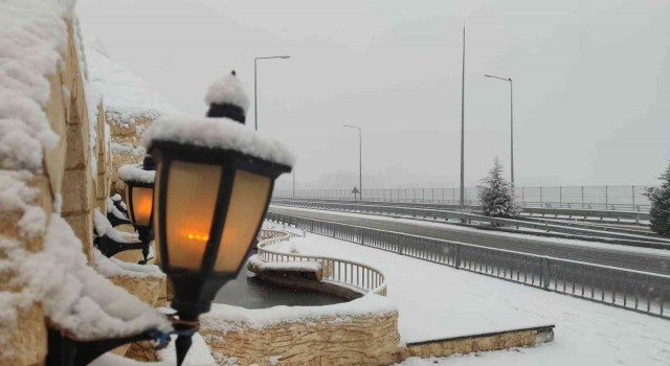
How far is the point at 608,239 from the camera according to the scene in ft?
68.8

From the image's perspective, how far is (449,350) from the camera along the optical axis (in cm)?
1069

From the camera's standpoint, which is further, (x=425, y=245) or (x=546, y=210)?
(x=546, y=210)

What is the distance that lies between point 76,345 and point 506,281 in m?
15.9

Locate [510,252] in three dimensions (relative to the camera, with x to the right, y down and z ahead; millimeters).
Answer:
(5959, 2366, 15742)

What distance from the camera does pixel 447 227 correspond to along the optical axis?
28.7 meters

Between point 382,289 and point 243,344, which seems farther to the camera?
point 382,289

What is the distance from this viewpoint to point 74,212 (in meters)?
2.70

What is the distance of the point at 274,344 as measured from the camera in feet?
31.0

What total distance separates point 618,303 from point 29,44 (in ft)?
49.3

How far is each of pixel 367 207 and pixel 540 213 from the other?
14.4m

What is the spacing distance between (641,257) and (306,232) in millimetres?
16697

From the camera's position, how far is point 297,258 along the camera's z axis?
54.9 feet

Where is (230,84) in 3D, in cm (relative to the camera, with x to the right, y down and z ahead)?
(-38, -36, 170)

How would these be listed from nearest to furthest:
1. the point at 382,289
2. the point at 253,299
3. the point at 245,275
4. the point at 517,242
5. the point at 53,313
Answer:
1. the point at 53,313
2. the point at 382,289
3. the point at 253,299
4. the point at 245,275
5. the point at 517,242

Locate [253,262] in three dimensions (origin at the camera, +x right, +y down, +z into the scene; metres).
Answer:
(-3.09, 3.05, 17.64)

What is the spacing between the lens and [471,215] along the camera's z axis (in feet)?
94.7

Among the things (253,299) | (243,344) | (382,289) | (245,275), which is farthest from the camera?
(245,275)

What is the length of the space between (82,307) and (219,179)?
0.57 meters

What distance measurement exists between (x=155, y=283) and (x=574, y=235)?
75.8ft

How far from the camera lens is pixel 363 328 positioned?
10.3m

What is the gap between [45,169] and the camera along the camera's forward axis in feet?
4.63

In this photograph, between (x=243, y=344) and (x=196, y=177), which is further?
(x=243, y=344)
